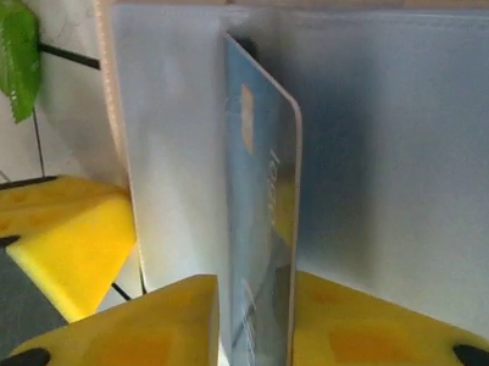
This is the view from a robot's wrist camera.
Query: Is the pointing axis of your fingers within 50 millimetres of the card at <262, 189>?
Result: yes
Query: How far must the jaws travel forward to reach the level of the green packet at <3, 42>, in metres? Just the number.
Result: 0.13
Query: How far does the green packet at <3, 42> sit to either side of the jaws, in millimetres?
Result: left: 101
